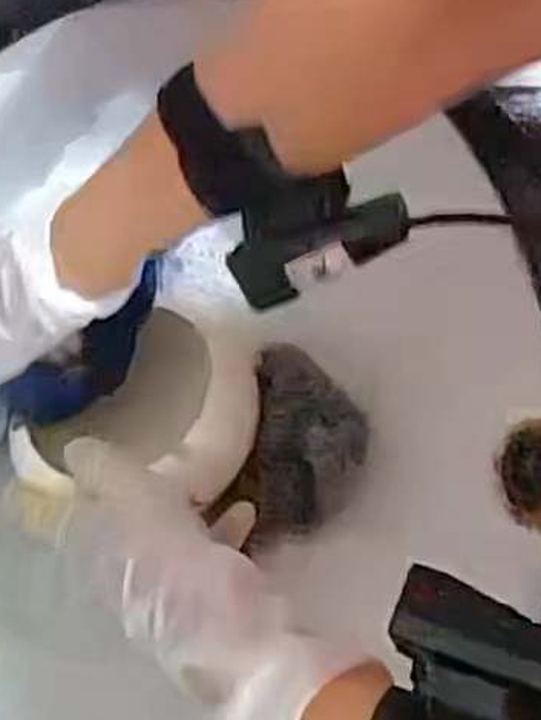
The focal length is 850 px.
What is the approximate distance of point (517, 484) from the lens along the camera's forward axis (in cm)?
40.0

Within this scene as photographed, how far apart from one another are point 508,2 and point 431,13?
0.02 meters

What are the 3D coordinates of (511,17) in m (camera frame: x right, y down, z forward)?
(0.071, -0.103, 0.256)

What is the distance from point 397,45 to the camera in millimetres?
268

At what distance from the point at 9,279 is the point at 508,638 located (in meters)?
0.23

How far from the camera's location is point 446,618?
1.073 ft

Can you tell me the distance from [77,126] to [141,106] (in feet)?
0.12

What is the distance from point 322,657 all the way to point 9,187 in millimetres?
297

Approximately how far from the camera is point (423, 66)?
0.27 meters

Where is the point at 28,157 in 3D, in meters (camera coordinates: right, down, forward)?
(-0.136, -0.115, 0.458)

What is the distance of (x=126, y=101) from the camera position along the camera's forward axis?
0.46m

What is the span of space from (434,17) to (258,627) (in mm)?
213

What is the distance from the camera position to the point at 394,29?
0.27 metres

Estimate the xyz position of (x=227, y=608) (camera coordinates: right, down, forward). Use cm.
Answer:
(-1.7, 8.6, 32.4)

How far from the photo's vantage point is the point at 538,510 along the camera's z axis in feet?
1.29

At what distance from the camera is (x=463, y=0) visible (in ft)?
0.83

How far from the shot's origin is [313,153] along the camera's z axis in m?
0.30
